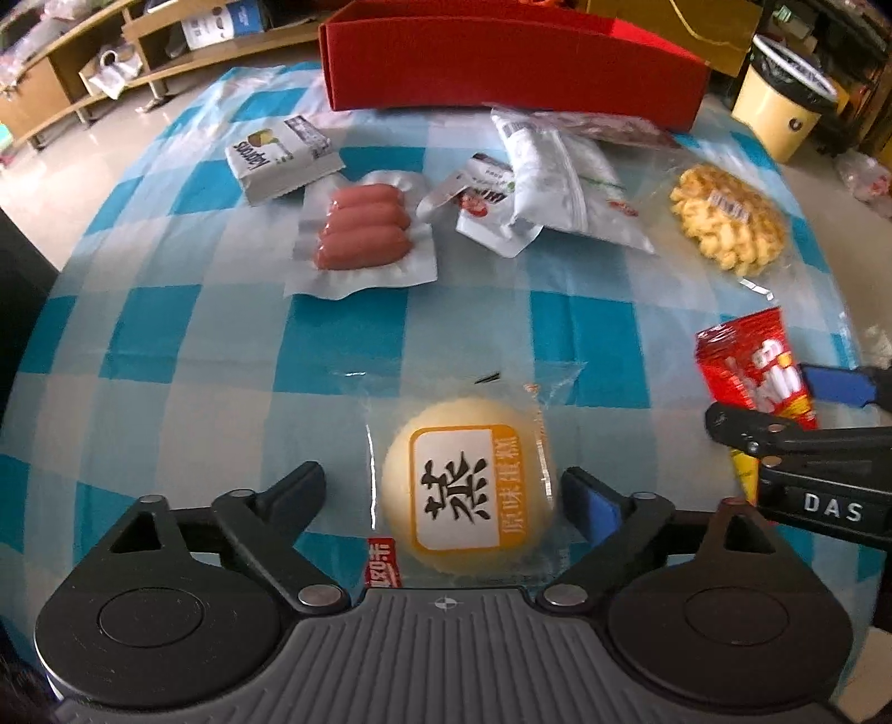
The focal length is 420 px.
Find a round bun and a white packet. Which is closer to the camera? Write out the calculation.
Round bun: at (466, 483), depth ~ 10.9 cm
White packet: at (277, 159), depth ~ 19.6 cm
Comparison: 10.9 < 19.6
Answer: round bun
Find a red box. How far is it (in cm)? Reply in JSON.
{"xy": [388, 54], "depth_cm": 20.9}
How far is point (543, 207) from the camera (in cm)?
17.1
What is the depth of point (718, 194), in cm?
19.4
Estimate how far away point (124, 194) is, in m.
0.225
